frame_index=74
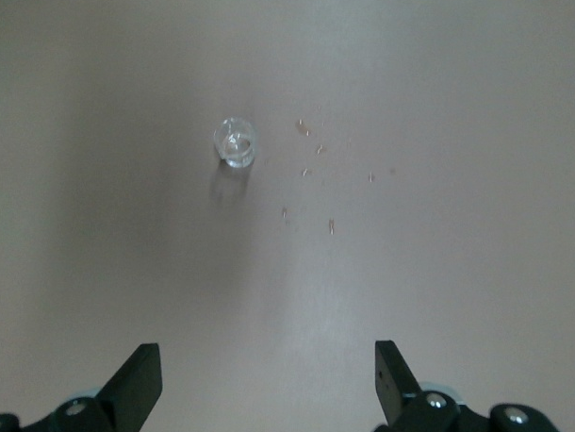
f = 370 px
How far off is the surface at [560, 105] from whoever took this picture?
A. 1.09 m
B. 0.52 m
B
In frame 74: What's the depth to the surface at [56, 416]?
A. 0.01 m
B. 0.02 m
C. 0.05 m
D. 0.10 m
D
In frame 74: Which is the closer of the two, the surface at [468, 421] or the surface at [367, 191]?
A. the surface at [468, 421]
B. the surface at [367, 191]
A
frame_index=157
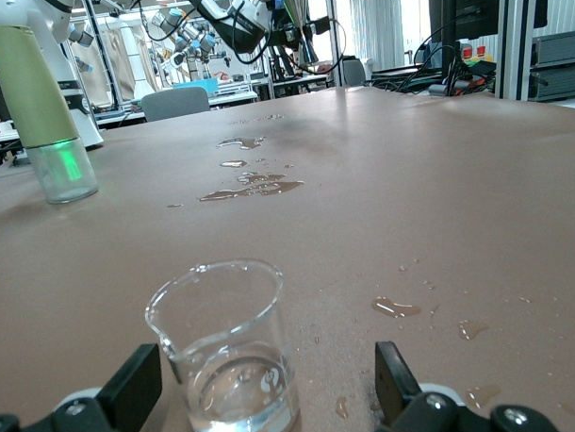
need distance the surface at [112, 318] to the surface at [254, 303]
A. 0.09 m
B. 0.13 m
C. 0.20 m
B
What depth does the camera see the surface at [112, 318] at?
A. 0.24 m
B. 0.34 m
A
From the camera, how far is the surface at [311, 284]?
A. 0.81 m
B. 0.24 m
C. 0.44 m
B
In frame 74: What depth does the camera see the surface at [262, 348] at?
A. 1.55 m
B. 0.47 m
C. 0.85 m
B
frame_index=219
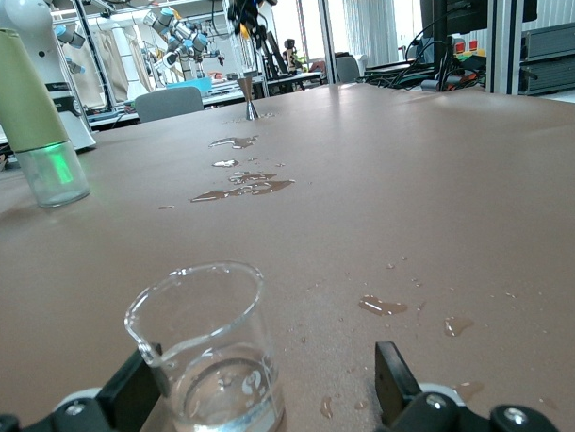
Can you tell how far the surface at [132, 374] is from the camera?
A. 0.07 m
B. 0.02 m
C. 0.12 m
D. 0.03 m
C
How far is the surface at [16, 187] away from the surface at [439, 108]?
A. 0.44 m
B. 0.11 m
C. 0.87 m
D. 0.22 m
C
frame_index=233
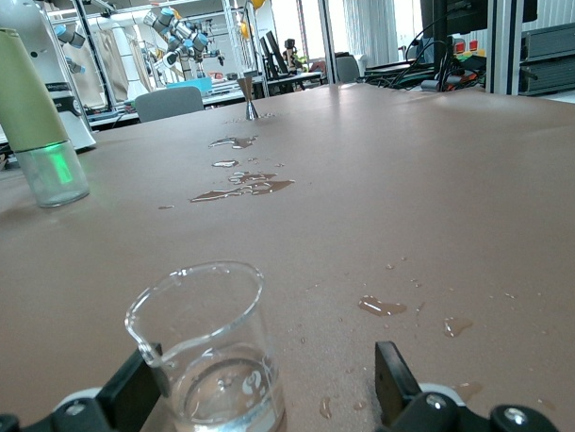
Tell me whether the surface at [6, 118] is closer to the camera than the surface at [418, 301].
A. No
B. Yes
A
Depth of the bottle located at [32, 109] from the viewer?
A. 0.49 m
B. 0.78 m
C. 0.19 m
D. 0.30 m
A
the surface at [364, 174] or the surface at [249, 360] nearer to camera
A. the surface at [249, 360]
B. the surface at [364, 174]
A
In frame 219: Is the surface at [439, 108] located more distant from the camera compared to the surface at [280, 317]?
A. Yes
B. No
A
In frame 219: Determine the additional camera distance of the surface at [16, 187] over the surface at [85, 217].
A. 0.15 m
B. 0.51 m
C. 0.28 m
C
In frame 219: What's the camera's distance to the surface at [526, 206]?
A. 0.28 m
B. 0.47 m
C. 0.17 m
A
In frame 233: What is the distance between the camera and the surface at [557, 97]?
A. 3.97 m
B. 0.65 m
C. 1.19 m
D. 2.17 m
B
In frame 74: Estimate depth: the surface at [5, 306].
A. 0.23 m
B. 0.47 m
B
